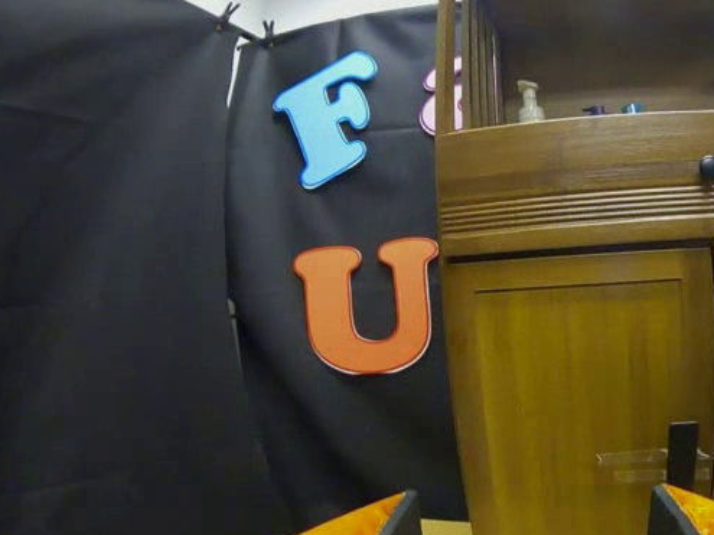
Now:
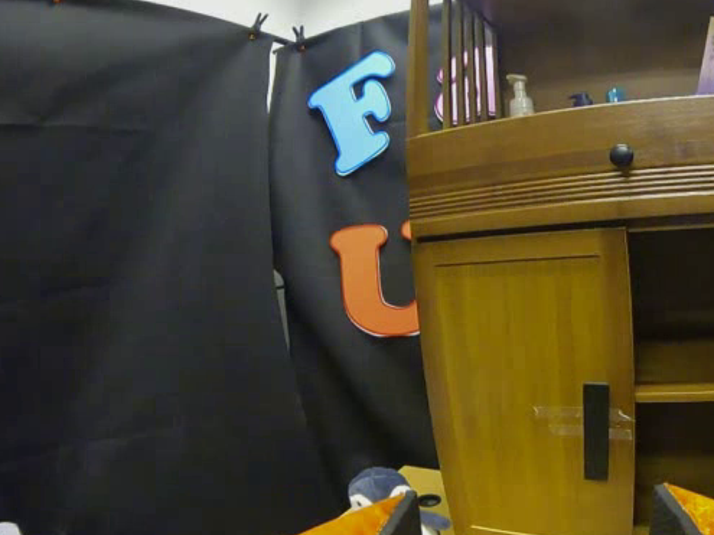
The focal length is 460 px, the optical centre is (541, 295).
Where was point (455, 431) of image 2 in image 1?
[492, 479]
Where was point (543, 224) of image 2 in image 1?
[613, 242]
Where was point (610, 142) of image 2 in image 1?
[692, 152]
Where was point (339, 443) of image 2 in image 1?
[307, 493]
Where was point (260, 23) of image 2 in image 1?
[229, 14]
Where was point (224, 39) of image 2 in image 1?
[191, 26]
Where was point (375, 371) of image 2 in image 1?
[346, 413]
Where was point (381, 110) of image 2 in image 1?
[358, 116]
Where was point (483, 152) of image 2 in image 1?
[537, 156]
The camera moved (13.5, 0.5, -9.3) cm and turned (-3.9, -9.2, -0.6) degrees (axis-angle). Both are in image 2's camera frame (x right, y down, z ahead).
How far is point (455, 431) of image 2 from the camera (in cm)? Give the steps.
Same point in image 1: (492, 479)
Lens distortion: too large to triangulate
Estimated depth ~ 57.8 cm
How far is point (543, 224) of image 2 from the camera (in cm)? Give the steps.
Same point in image 1: (613, 242)
Lens distortion: too large to triangulate
Estimated depth ~ 50.1 cm
